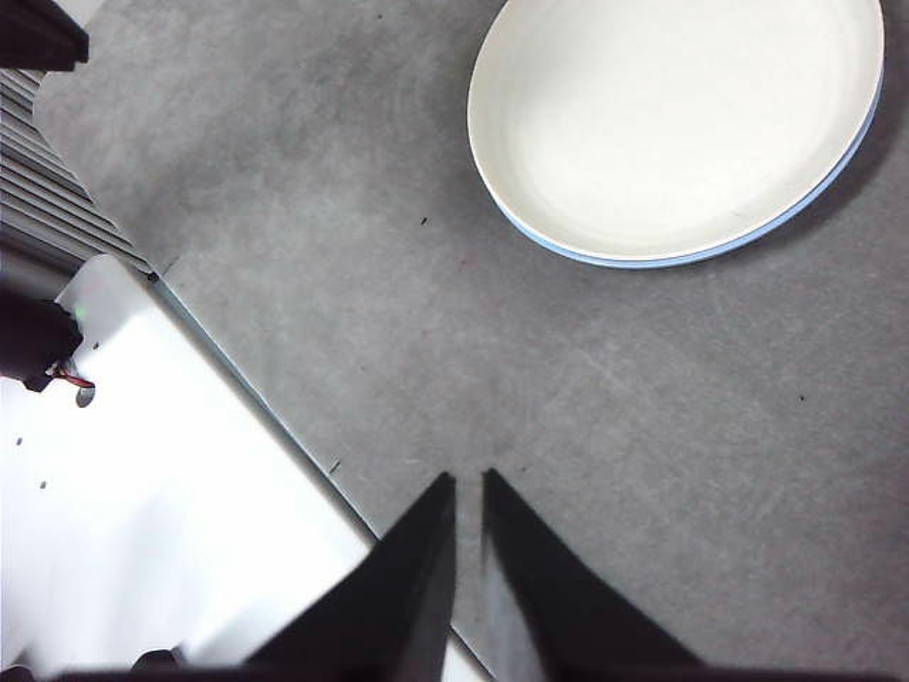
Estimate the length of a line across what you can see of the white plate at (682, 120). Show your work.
Physical span ~ 19.2 cm
Edge pixels: (469, 134), (864, 134)
Span in the image = 864 - 469 = 395 px
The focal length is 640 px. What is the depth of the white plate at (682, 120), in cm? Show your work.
Distance = focal length * physical span / span in the image = 640 * 19.2 / 395 = 31.1 cm
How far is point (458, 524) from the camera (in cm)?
32.7
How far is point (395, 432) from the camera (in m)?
0.358
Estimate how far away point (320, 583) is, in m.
0.344
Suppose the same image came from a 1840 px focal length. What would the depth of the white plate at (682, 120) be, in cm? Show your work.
Distance = focal length * physical span / span in the image = 1840 * 19.2 / 395 = 89.4 cm
